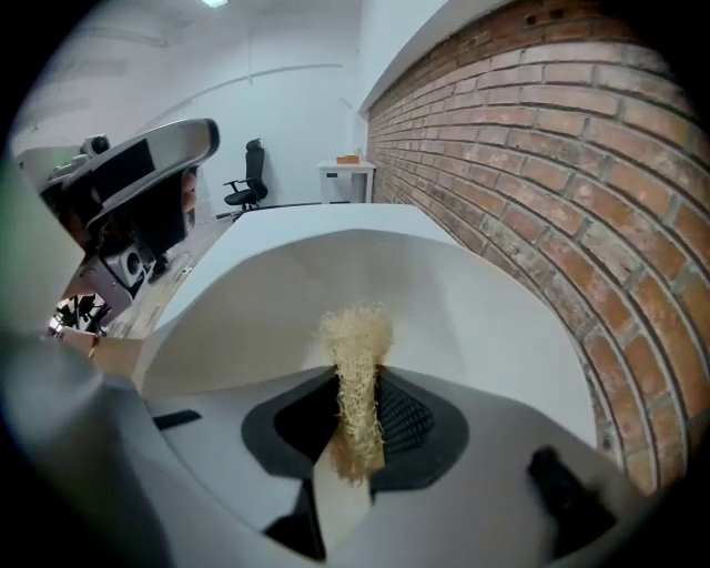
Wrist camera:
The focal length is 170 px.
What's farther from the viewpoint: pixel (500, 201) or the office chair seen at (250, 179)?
office chair seen at (250, 179)
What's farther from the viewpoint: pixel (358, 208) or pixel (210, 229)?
pixel (210, 229)
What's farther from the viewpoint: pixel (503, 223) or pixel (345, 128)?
pixel (345, 128)
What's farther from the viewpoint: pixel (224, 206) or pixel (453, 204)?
pixel (224, 206)
